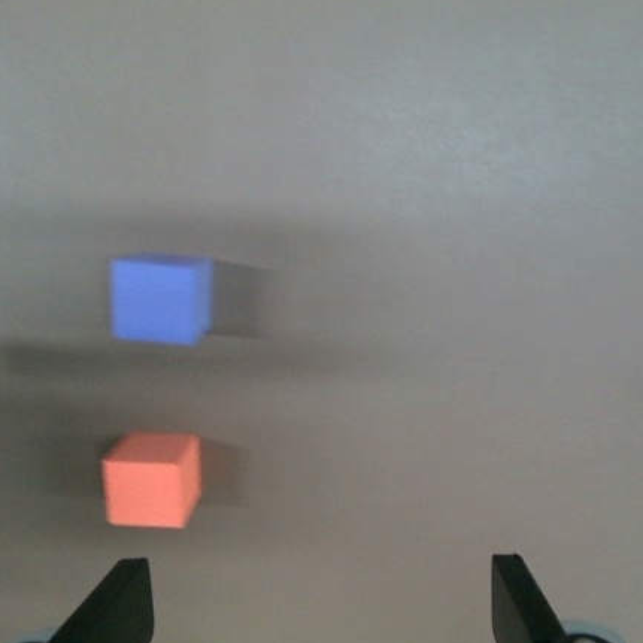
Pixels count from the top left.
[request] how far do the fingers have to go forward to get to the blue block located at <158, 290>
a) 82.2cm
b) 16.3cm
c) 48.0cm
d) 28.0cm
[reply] d)
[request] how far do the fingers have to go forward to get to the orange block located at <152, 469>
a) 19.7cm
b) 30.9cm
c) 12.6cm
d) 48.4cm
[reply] b)
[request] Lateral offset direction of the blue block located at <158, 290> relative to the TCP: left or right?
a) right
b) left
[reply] b)
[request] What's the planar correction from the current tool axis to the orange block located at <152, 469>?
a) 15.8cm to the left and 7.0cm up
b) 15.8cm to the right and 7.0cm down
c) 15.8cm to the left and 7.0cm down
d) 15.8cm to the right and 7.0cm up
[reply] c)
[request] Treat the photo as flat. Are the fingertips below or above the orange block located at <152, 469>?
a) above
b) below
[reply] b)
